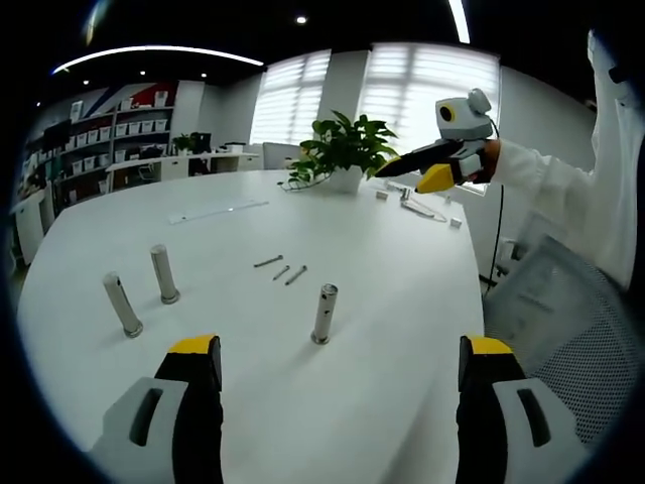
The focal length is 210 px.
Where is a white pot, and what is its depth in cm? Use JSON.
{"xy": [344, 180], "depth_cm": 85.1}
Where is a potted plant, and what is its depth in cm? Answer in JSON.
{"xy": [348, 150], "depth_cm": 78.8}
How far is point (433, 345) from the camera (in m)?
0.206
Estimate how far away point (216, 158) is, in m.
3.035
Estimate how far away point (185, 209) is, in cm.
44.2
